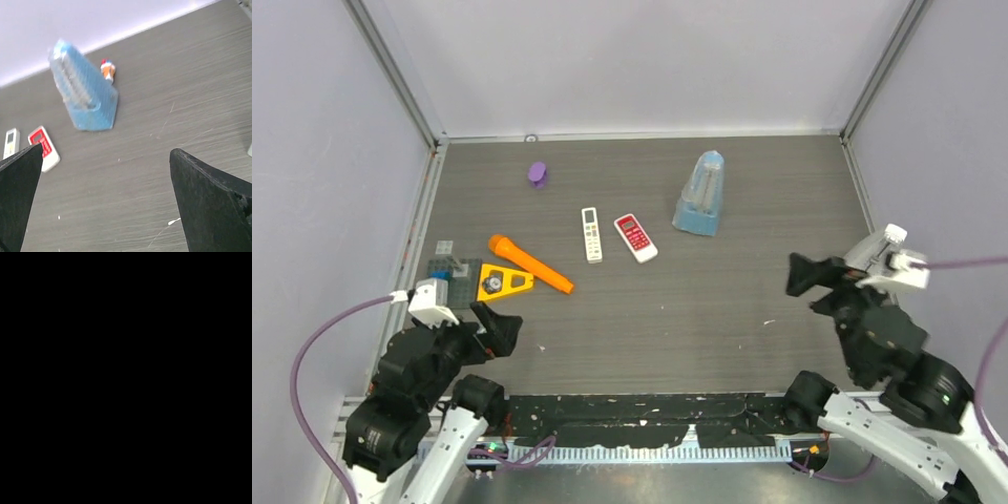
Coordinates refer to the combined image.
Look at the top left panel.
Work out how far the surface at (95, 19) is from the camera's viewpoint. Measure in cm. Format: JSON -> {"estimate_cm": 68.5}
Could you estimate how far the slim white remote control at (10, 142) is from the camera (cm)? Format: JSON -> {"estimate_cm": 61.4}
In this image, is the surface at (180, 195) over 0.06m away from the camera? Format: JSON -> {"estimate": true}
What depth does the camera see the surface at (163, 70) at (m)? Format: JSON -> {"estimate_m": 0.585}
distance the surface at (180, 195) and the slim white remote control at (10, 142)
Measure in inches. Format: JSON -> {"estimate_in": 23.6}
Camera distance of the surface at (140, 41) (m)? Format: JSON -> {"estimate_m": 0.677}
